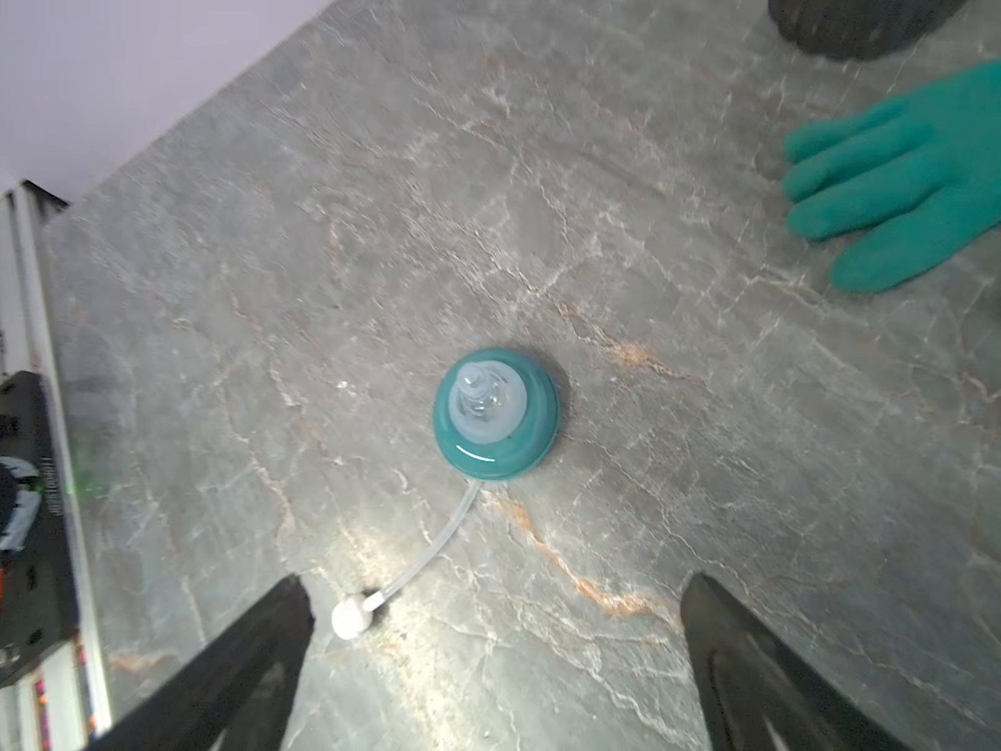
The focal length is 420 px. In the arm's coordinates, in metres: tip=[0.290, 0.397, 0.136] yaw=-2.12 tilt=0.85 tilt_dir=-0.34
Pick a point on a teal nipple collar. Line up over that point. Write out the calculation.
Teal nipple collar: pixel (495, 400)
Where the gripper would land: (550, 569)
Gap right in the image ≈ -0.020 m
Gap up in the image ≈ 0.071 m
Image right, in the arm's axes = (cos(yaw), sin(yaw)) = (cos(-2.12), sin(-2.12)) = (-0.522, -0.853)
Image up, in the arm's axes = (-sin(yaw), cos(yaw)) = (0.853, -0.522)
Move = gap right * image right + gap up * image up = -0.020 * (-0.522, -0.853) + 0.071 * (0.853, -0.522) = (0.071, -0.020) m
Target = tip + move = (0.290, 0.397) + (0.071, -0.020) = (0.361, 0.377) m
Length of the move = sqrt(0.071^2 + (-0.020)^2) = 0.074 m
Lined up to begin with (within 0.02 m)? 0.074 >= 0.02, so no
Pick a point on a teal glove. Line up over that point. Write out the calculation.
Teal glove: pixel (971, 149)
Where the gripper would land: (550, 569)
Gap right in the image ≈ 0.209 m
Gap up in the image ≈ 0.177 m
Image right, in the arm's axes = (cos(yaw), sin(yaw)) = (cos(-2.12), sin(-2.12)) = (-0.522, -0.853)
Image up, in the arm's axes = (-sin(yaw), cos(yaw)) = (0.853, -0.522)
Move = gap right * image right + gap up * image up = 0.209 * (-0.522, -0.853) + 0.177 * (0.853, -0.522) = (0.042, -0.271) m
Target = tip + move = (0.290, 0.397) + (0.042, -0.271) = (0.332, 0.126) m
Length of the move = sqrt(0.042^2 + (-0.271)^2) = 0.274 m
Lined up to begin with (within 0.02 m)? 0.274 >= 0.02, so no
